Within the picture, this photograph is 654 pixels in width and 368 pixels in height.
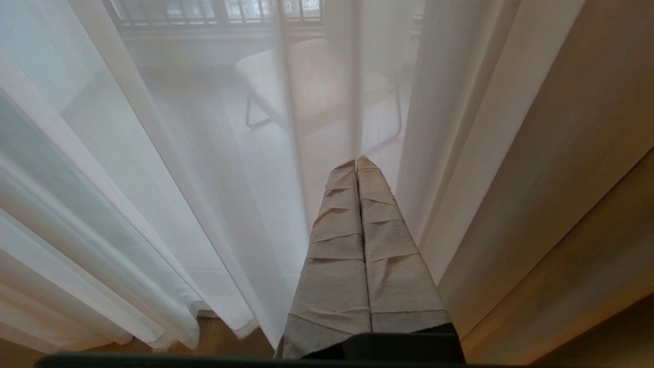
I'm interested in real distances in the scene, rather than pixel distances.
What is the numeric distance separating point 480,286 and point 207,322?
36.61 inches

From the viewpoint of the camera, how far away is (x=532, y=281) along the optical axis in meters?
0.502

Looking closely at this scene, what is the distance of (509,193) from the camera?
0.460 metres

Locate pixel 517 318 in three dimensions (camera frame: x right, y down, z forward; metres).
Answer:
(0.322, 0.229, 0.560)

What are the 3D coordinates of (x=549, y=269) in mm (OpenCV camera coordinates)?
(312, 120, 465)

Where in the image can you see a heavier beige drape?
[551, 205]

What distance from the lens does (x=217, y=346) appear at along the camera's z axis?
3.517ft

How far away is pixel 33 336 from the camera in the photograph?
968mm

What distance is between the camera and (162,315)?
949 millimetres

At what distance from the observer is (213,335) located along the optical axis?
111.5 cm

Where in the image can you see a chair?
(316, 81)

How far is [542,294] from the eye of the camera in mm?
493

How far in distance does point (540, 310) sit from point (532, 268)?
0.073 metres

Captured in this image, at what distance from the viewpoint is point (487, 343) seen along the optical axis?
0.668m
